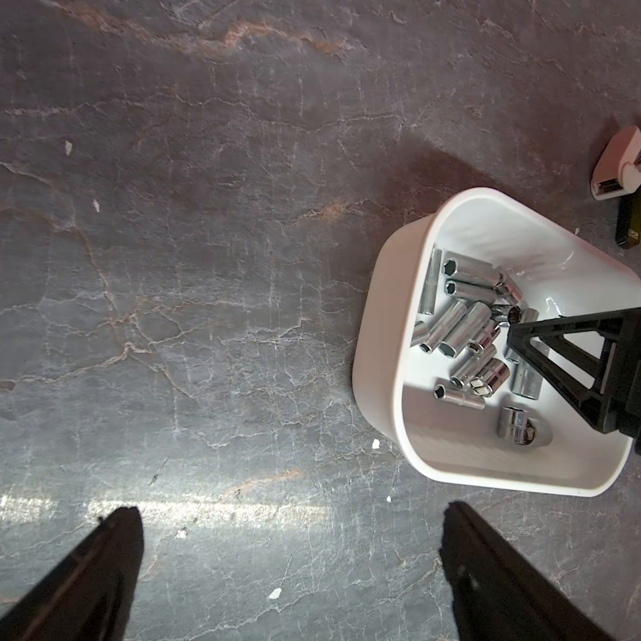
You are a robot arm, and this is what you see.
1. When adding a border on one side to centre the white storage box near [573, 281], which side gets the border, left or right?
Right
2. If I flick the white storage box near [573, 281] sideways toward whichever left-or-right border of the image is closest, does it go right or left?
Right
